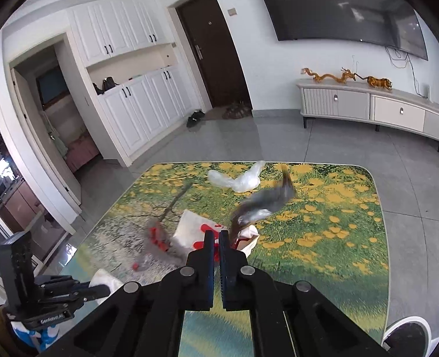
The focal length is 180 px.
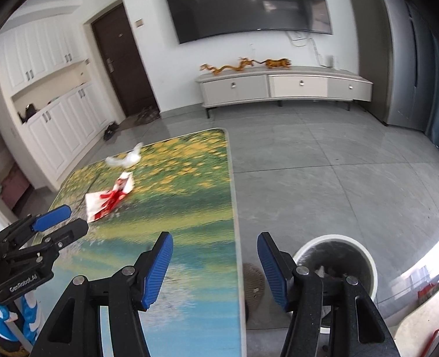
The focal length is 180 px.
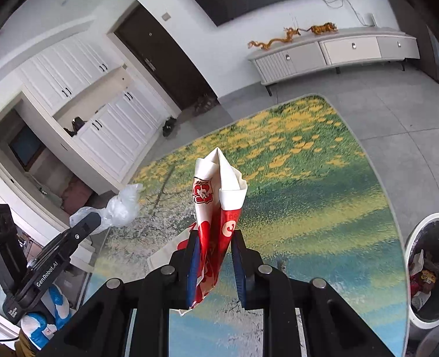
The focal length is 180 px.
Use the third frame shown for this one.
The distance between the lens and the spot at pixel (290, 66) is 119 cm.
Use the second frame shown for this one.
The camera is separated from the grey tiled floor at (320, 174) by 89 cm.
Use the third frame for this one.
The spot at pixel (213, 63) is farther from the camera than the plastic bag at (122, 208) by 142 cm.
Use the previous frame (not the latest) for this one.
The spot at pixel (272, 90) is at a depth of 143 cm.
